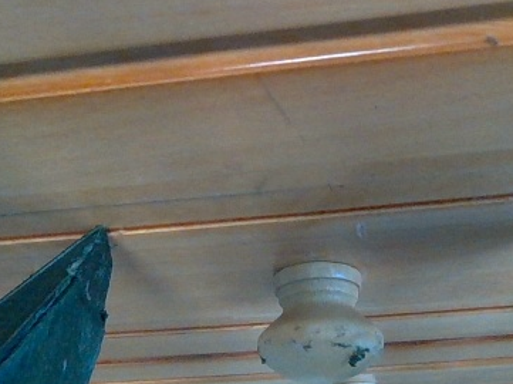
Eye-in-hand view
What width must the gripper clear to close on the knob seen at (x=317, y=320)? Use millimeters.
Approximately 20 millimeters
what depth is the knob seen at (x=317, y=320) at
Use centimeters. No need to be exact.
Approximately 10 centimeters
